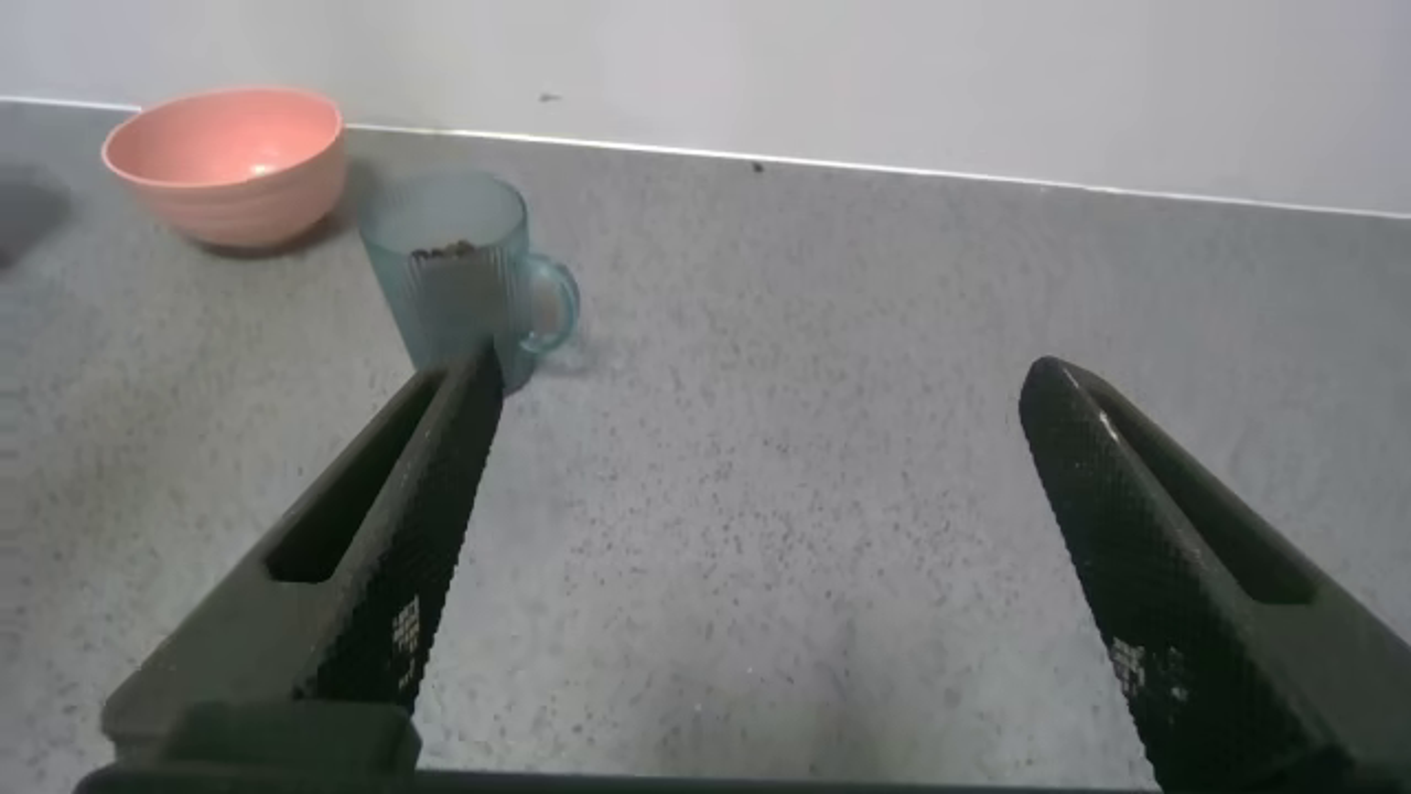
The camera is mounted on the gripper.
Q1. Can you tell how far the bowl is from the camera?
A1. 54.0 centimeters.

Q2. Tell me the width of the cup in the real world.
A2. 8.4 centimeters.

Q3. how long is the cup
A3. 13.0 centimeters.

